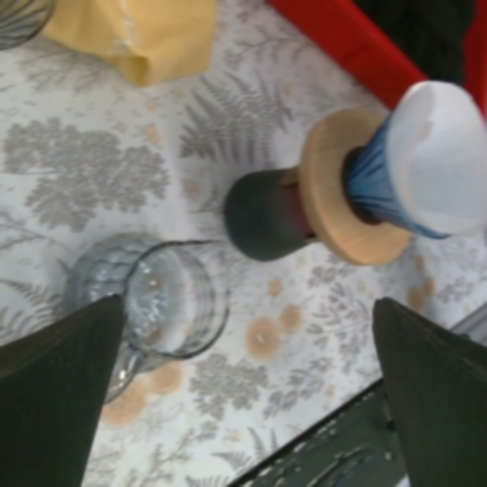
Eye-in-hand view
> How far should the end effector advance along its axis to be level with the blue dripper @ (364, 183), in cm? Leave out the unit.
14
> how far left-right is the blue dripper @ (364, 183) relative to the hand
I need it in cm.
right by 8
